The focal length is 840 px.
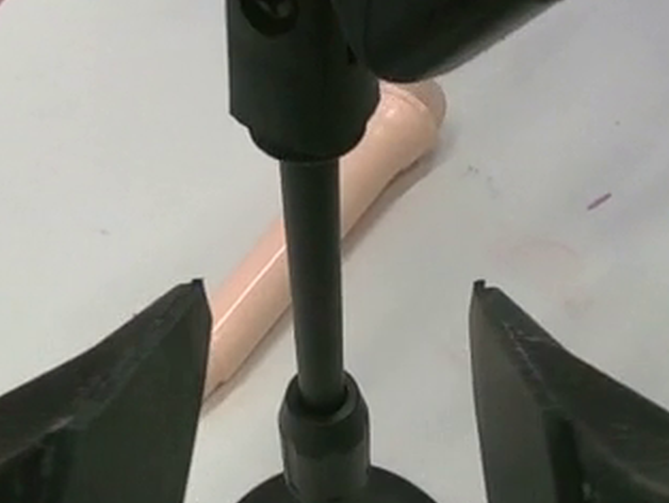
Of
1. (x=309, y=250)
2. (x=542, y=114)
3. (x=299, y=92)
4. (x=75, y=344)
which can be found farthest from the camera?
(x=542, y=114)

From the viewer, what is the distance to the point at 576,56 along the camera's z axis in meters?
0.56

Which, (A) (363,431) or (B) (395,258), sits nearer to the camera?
(A) (363,431)

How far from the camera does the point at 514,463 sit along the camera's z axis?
10.5cm

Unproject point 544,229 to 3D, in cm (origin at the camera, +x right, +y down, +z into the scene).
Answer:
(11.6, -1.2, 45.4)

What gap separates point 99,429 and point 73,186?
0.42m

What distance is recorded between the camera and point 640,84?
1.766ft

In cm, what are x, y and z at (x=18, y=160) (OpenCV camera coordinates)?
(-18.9, -5.5, 50.5)

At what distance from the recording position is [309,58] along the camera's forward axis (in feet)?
0.45

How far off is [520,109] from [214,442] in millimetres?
286

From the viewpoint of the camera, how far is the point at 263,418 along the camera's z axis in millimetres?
383

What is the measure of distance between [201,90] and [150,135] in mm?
52

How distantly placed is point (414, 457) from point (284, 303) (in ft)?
0.31

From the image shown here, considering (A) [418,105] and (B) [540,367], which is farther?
(A) [418,105]

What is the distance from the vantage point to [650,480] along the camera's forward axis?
6.7cm

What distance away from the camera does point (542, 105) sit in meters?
0.53

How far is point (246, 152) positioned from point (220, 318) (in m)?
0.15

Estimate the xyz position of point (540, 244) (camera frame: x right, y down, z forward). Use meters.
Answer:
(0.111, -0.004, 0.447)

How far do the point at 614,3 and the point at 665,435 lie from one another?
588mm

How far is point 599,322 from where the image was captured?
41.2cm

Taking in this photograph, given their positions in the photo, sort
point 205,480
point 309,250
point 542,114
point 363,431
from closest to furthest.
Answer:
1. point 309,250
2. point 363,431
3. point 205,480
4. point 542,114

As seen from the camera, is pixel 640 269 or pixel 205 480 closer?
pixel 205 480

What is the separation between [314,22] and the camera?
0.13 metres
